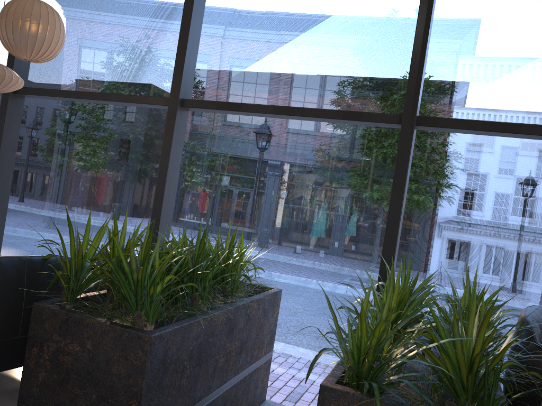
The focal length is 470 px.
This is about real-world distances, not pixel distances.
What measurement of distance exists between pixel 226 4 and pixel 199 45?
447mm

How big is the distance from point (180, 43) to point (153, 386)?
3118 mm

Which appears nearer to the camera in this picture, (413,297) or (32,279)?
(32,279)

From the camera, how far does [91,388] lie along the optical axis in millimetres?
2174

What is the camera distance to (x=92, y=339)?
2187 millimetres

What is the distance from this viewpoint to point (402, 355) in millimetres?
1956

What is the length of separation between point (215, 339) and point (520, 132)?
2.52 m

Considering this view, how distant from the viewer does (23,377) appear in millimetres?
2318

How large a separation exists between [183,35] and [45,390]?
124 inches

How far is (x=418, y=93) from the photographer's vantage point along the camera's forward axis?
11.5 ft

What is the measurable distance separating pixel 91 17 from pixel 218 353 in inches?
151

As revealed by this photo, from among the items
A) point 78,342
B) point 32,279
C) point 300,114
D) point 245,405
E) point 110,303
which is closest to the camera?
point 78,342

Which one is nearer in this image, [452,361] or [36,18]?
[452,361]

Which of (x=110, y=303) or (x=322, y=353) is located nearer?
(x=322, y=353)

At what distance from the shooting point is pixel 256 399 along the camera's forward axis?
11.7 feet

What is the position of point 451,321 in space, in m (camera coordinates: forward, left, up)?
(2.31, -0.89, -0.59)

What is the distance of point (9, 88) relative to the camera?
3873mm

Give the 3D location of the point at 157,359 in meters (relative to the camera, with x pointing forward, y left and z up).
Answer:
(2.15, 0.52, -0.72)

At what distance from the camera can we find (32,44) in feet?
11.5

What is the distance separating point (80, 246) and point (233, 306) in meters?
0.97

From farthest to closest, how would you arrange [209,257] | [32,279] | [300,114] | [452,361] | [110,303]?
1. [300,114]
2. [209,257]
3. [110,303]
4. [32,279]
5. [452,361]

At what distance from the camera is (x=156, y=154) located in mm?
27010

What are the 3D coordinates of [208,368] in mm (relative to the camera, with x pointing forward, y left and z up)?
(2682, 358, -948)
